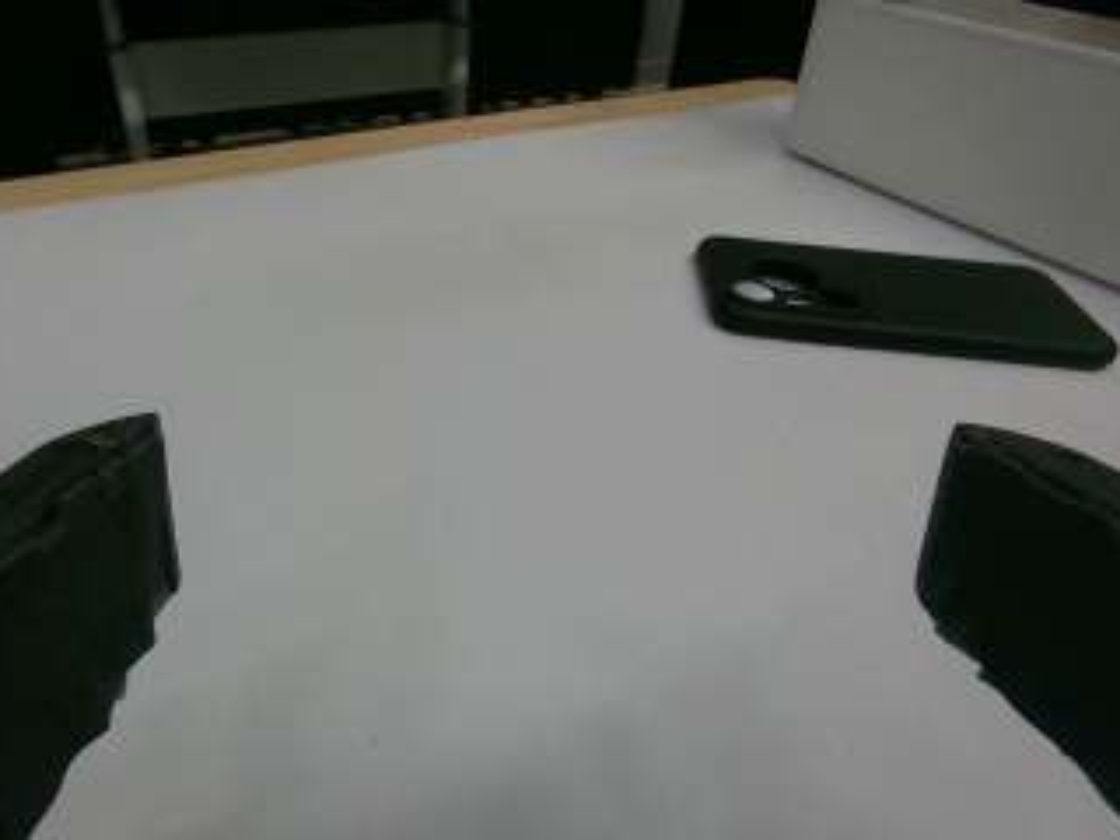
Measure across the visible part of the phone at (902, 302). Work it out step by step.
True span: about 16.6 cm
Edge pixels: (705, 282), (1098, 322)
Span in the image = sqrt((1098 - 705)^2 + (322 - 282)^2) = 395 px
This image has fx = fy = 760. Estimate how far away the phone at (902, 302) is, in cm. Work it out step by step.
Depth = focal length * true span / span in the image = 760 * 16.6 / 395 = 31.9 cm
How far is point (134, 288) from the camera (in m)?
0.318
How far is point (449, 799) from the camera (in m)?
0.162
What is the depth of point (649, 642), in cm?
19.5
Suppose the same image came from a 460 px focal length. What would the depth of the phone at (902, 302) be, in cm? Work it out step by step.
Depth = focal length * true span / span in the image = 460 * 16.6 / 395 = 19.3 cm
